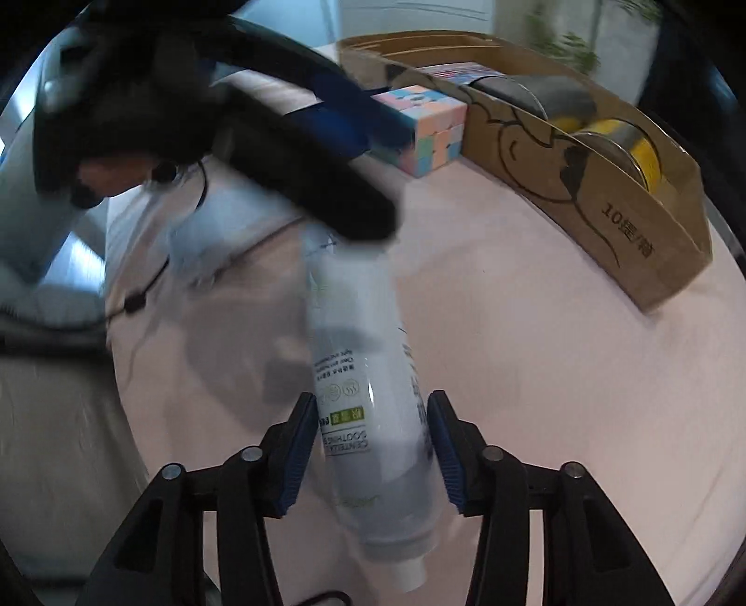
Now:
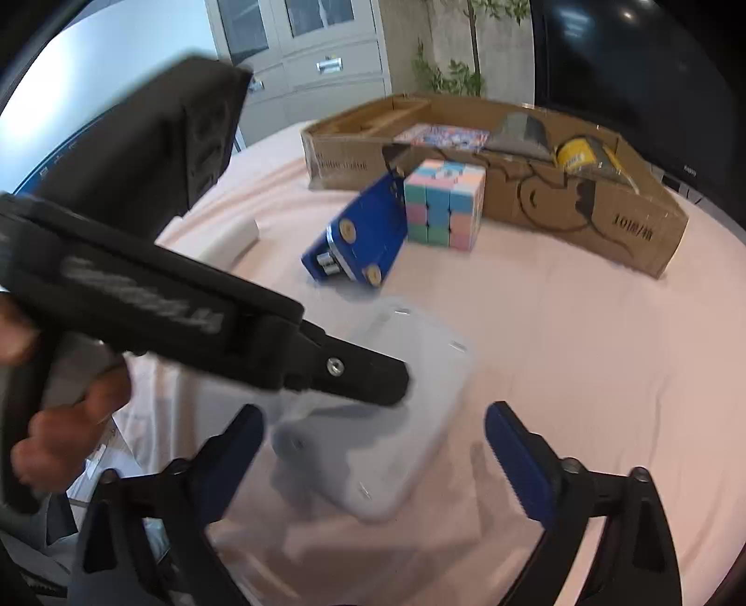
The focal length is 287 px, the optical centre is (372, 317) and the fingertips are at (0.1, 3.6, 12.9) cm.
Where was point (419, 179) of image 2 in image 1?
[385, 96]
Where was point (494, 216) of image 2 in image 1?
[471, 157]
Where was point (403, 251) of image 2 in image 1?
[359, 159]
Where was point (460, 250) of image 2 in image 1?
[406, 173]
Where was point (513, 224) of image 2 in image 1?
[488, 172]
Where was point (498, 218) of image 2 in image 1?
[475, 160]
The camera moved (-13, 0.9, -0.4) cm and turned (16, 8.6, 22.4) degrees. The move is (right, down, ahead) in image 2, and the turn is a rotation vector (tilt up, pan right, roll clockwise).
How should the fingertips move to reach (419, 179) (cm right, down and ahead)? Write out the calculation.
Match in image 1: (385, 96)
Lens distortion: too large to triangulate
Depth ≈ 23.7 cm
Right of the camera ≈ 4.3 cm
Down from the camera ≈ -12.6 cm
Offset = (right, down, depth) − fingertips = (4.3, -12.6, 23.7) − (0.1, 3.6, 12.9) = (4.2, -16.2, 10.8) cm
Would closing now pinch that exact spot? no
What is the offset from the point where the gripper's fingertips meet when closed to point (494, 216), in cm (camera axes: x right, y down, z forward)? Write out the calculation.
Match in image 1: (471, 157)
Lens distortion: too large to triangulate
Depth ≈ 28.3 cm
Right of the camera ≈ 13.5 cm
Down from the camera ≈ -11.3 cm
Offset = (right, down, depth) − fingertips = (13.5, -11.3, 28.3) − (0.1, 3.6, 12.9) = (13.4, -14.9, 15.4) cm
Would closing now pinch that exact spot? no
